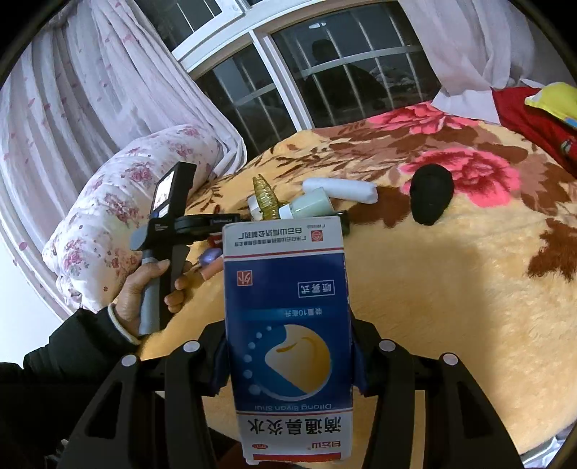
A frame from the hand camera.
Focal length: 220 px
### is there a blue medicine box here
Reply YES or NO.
YES

